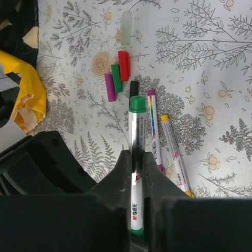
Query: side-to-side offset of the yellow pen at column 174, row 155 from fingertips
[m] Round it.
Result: 0.04 m right
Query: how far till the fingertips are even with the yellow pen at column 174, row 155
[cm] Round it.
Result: 8 cm
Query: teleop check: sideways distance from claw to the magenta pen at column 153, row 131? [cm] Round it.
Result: 2 cm right
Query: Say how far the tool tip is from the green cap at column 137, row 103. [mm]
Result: 52 mm
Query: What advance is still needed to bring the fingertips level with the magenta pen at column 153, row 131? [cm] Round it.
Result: 11 cm
